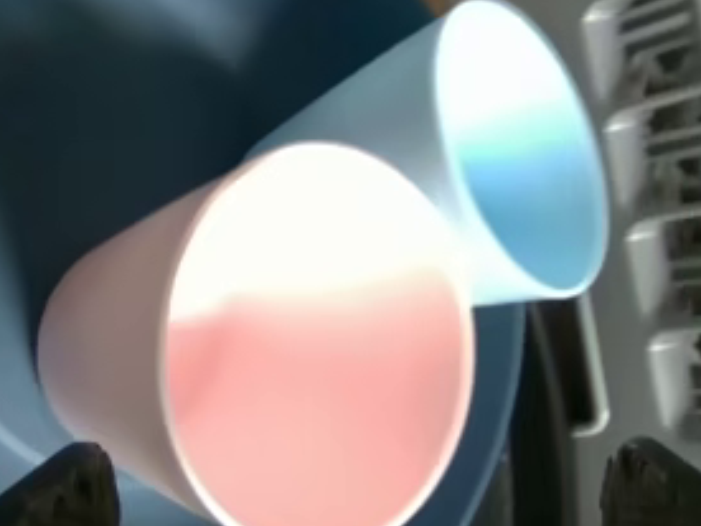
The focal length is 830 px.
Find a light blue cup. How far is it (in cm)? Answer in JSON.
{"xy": [514, 186], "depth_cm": 23.0}
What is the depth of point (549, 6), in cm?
30.6
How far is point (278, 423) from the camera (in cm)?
18.9
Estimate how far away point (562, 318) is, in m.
0.31
